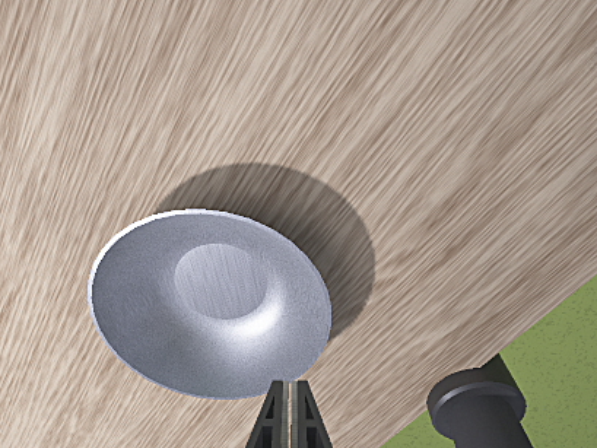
camera to the bowl at pixel (209,304) longer than camera to point (279,108)? Answer in JSON.
Answer: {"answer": true}
Along the viewing direction, how far away is point (492,226) in m? A rough figure will do. Answer in JSON.
Answer: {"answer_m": 0.32}
the camera and point (521,164) more than 0.4 m apart? Answer in JSON.
Answer: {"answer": false}
Nearer to camera: point (450,57), or point (162,308)? Answer in JSON.
Answer: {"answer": "point (450,57)"}
Is the gap between the camera and point (244,288) smaller than 0.24 m? Answer in JSON.
Answer: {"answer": false}
Point (567,167) — depth in m? A rough figure will do. Answer in JSON.
Answer: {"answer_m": 0.29}
Taking depth into account, what's the distance between point (450,57) and point (492,226) in m? A rough figure will do. Answer in JSON.
Answer: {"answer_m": 0.13}
How far does the bowl at pixel (209,304) sit from point (162,308) in m? A rough figure will do. Answer in JSON.
Answer: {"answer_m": 0.04}
